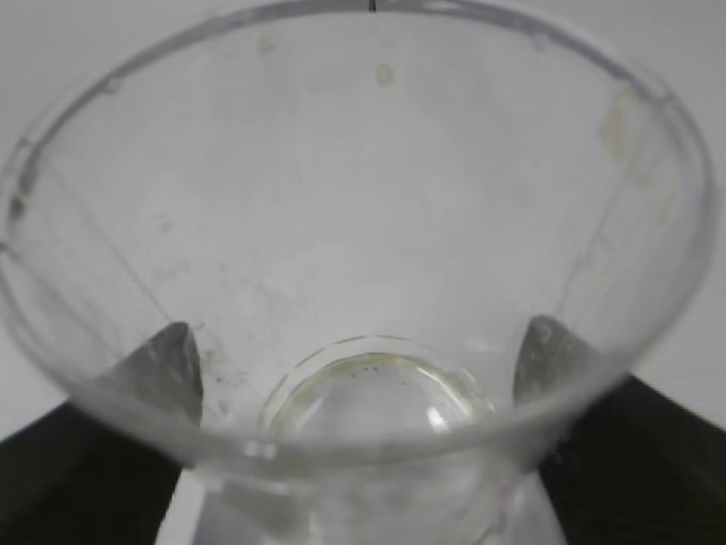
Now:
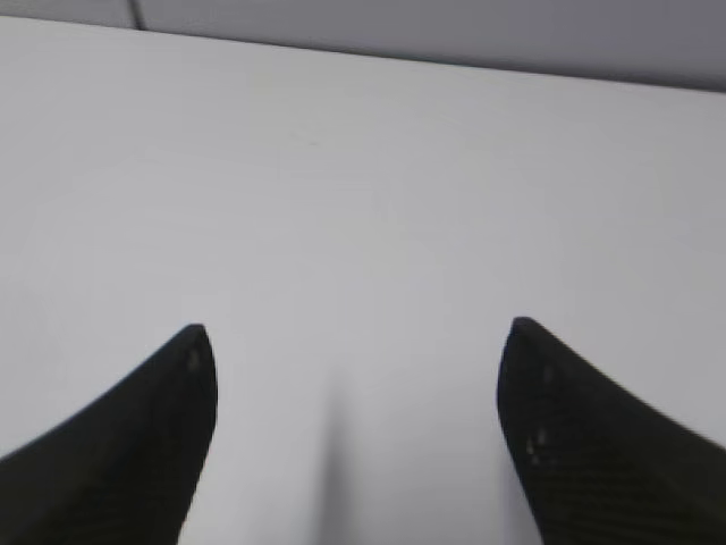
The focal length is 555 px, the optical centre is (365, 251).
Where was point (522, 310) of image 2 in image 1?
out of view
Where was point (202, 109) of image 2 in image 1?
out of view
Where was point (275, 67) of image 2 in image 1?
out of view
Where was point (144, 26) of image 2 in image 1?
out of view
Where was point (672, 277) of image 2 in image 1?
out of view
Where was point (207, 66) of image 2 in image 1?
out of view
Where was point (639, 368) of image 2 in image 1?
out of view
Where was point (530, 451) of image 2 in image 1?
on the gripper
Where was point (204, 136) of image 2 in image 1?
out of view
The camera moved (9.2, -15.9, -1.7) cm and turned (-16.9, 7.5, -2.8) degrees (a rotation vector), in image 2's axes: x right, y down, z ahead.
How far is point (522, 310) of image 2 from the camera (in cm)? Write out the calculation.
Same point in image 1: out of view, so can't triangulate
Estimated depth ≈ 22.9 cm
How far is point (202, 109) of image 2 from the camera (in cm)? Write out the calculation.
Same point in image 1: out of view, so can't triangulate
Estimated depth ≈ 25.9 cm
